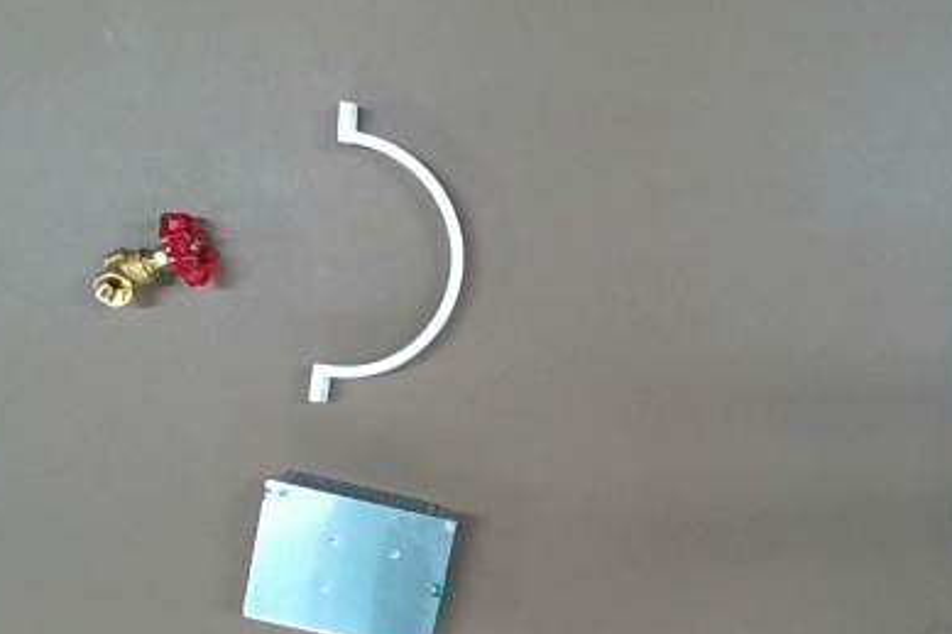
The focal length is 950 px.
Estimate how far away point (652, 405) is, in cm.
65.3
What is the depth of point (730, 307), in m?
0.642
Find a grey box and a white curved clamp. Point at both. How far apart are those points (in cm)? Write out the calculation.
Grey box: at (353, 556), depth ≈ 63.8 cm
White curved clamp: at (324, 373), depth ≈ 63.5 cm
Offset in the image plane ≈ 12.5 cm
Depth offset = 63.8 - 63.5 = 0.3 cm
Total distance = √(offset in the image plane² + depth offset²) = √(12.5² + 0.3²) = 12.5 cm
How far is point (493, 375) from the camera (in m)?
0.653
